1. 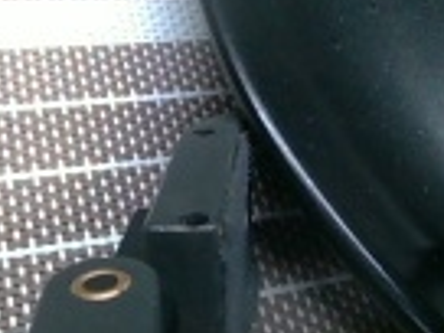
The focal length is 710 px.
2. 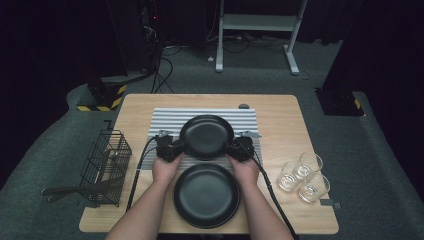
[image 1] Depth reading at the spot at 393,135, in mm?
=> 111 millimeters
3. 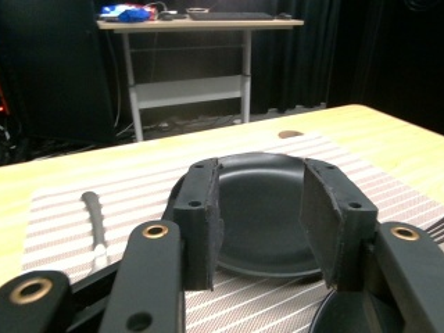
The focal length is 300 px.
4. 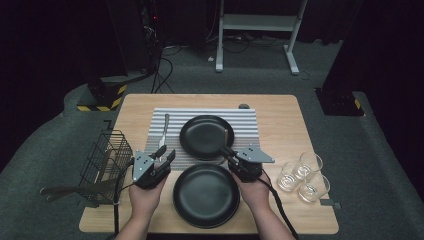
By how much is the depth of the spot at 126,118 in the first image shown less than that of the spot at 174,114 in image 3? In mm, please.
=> 2082 millimeters
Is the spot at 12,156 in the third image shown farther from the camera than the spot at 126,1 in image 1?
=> yep
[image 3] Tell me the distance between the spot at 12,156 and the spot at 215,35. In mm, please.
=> 1314 millimeters
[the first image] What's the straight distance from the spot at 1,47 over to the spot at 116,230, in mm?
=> 38 millimeters
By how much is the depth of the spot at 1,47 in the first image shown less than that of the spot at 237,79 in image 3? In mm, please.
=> 1879 millimeters
